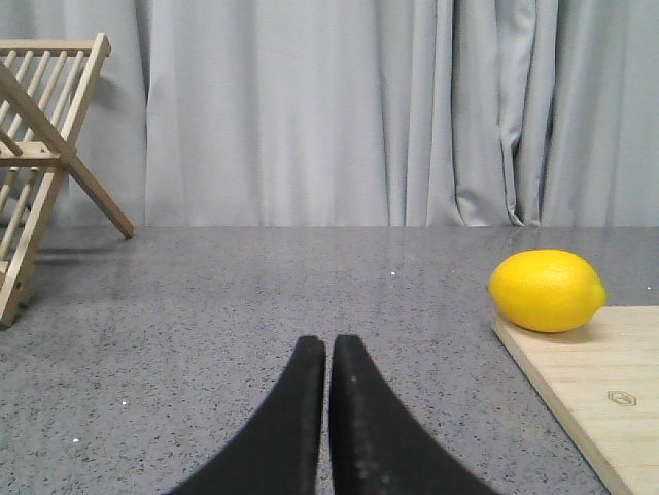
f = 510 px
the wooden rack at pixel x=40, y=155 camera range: 0.545 m
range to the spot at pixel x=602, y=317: 0.453 m
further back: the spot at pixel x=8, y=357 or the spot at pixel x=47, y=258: The spot at pixel x=47, y=258
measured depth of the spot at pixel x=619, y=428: 0.306 m
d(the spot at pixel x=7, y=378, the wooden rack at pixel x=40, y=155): 0.251 m
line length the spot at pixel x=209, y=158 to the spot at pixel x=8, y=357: 0.419 m
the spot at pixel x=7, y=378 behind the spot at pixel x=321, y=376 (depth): 0.302 m
